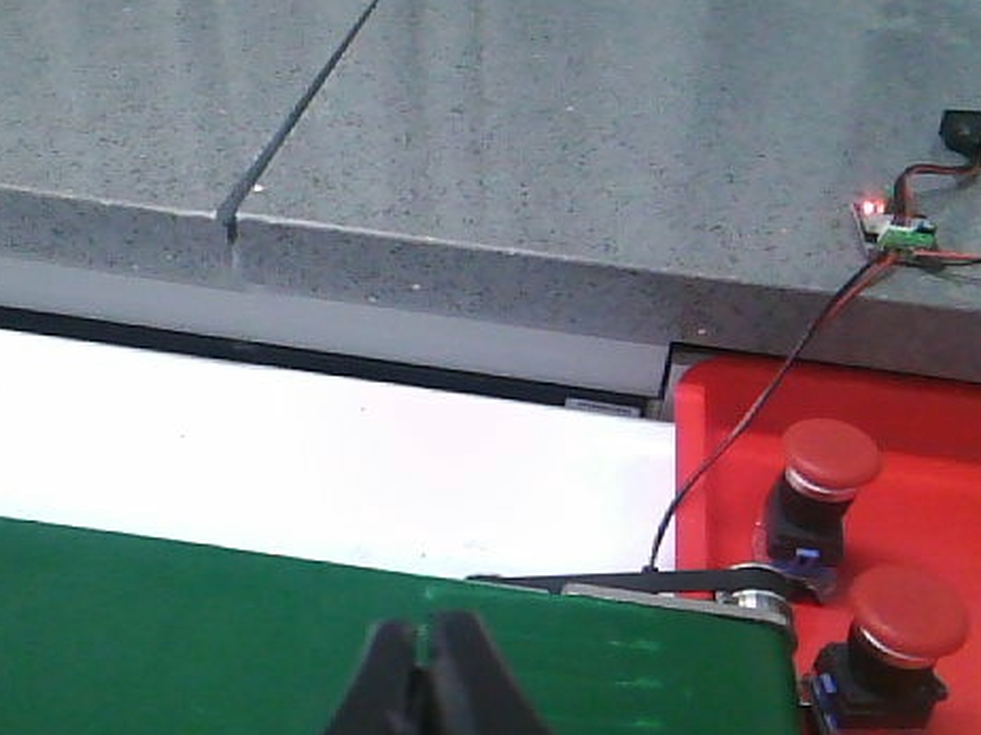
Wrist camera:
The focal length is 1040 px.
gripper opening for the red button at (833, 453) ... 36 millimetres
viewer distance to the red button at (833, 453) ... 409 millimetres
